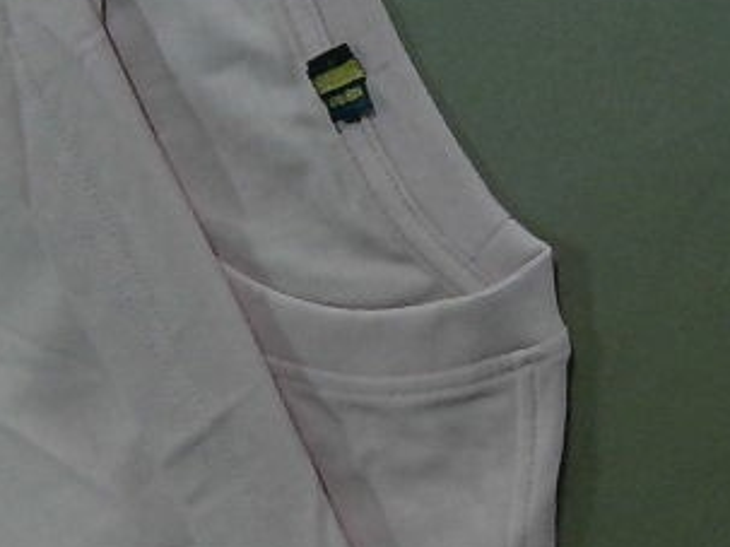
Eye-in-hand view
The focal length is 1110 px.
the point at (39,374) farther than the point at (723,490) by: 2 in
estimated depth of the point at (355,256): 11 in
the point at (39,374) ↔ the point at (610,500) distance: 6 in
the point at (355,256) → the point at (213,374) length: 2 in
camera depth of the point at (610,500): 10 in
